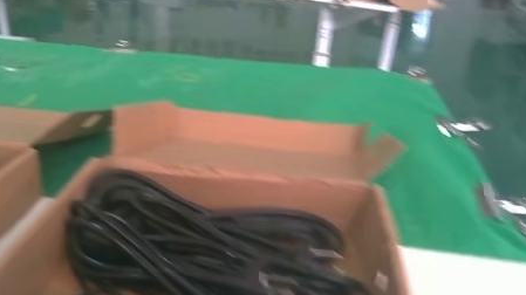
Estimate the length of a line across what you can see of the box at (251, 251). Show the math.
Actual size ≈ 24.1 cm
Edge pixels: (41, 216), (405, 278)
Size in the image = √((405 − 41)² + (278 − 216)²) = 369 px
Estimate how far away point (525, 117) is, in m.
2.446
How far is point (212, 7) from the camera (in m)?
4.385
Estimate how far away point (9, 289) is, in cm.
28.3
